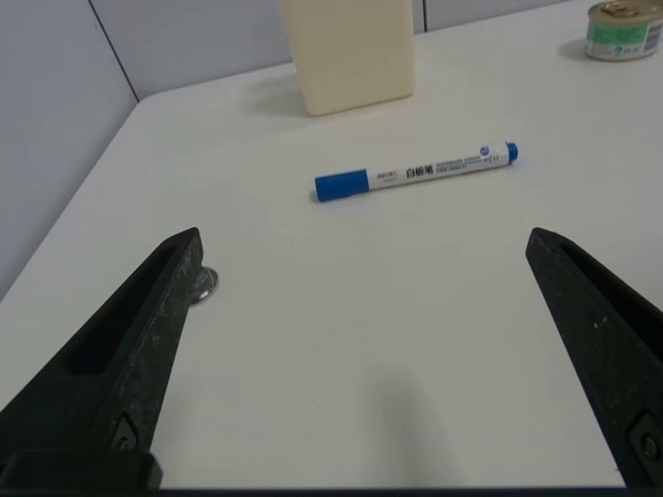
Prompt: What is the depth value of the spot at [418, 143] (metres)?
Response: 0.37m, roughly.

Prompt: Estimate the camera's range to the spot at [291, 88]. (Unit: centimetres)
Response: The spot at [291, 88] sits about 52cm away.

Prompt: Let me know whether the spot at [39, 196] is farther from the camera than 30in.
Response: No.

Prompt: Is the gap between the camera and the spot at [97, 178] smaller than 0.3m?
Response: No.

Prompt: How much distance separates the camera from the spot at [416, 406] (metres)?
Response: Approximately 0.20m.

